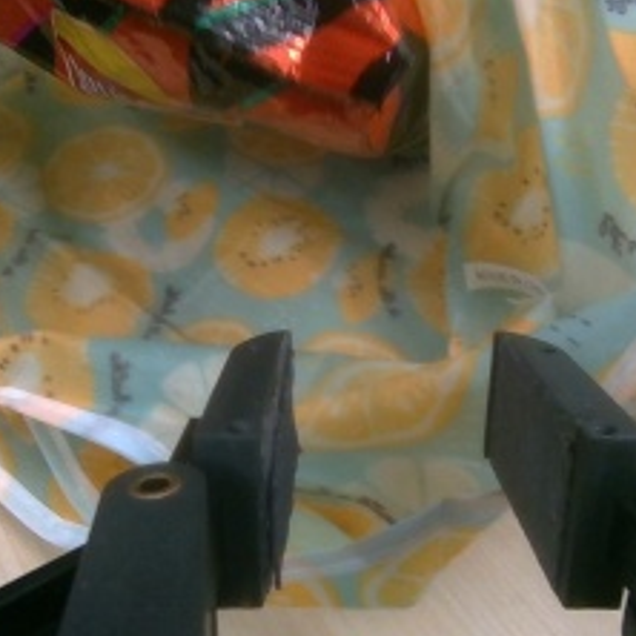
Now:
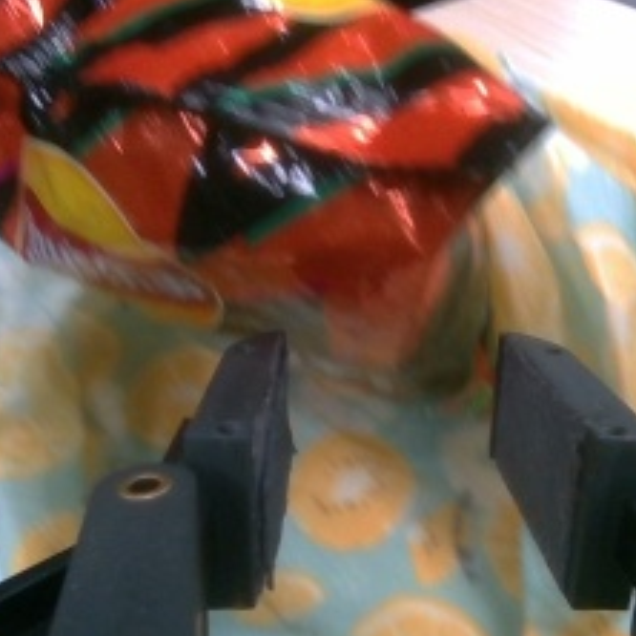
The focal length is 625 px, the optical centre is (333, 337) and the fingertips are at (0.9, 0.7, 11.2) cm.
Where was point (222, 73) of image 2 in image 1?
out of view
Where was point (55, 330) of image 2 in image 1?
out of view
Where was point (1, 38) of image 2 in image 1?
out of view
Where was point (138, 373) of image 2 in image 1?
[53, 154]
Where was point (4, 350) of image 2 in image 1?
out of view
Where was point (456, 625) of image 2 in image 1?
[380, 353]
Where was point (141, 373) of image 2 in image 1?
[56, 154]
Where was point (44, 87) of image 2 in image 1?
out of view
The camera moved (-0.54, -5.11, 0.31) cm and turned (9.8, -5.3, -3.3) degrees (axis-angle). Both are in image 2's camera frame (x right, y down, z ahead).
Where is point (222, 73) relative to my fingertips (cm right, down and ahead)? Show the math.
Match in image 1: out of view, so can't triangulate
Estimated depth ≈ 9.7 cm
Right of the camera = (x - centre x) * depth / focal length = (222 - 333) * 9.7 / 625 = -1.7 cm
Down from the camera = (y - centre y) * depth / focal length = (73 - 337) * 9.7 / 625 = -4.1 cm
From the fingertips = (right, down, depth) - fingertips = (-1.7, -4.1, 9.7) - (0.9, 0.7, 11.2) = (-2.6, -4.8, -1.5) cm
Is that point where the fingertips would close? no
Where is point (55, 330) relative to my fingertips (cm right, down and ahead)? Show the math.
Match in image 1: out of view, so can't triangulate
Estimated depth ≈ 23.0 cm
Right of the camera = (x - centre x) * depth / focal length = (55 - 333) * 23.0 / 625 = -10.2 cm
Down from the camera = (y - centre y) * depth / focal length = (330 - 337) * 23.0 / 625 = -0.3 cm
From the fingertips = (right, down, depth) - fingertips = (-10.2, -0.3, 23.0) - (0.9, 0.7, 11.2) = (-11.1, -1.0, 11.8) cm
Is that point where the fingertips would close? no
